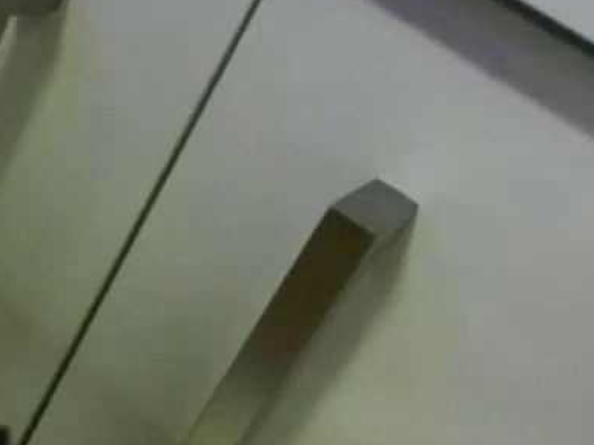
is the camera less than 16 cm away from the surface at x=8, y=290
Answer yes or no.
no
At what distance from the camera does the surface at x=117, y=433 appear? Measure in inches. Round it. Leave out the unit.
13
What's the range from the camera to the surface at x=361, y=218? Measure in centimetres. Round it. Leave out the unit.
25
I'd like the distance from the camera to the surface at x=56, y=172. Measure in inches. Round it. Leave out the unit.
12
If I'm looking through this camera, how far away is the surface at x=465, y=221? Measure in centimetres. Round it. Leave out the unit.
27
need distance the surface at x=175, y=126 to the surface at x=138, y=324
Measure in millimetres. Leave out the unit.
56
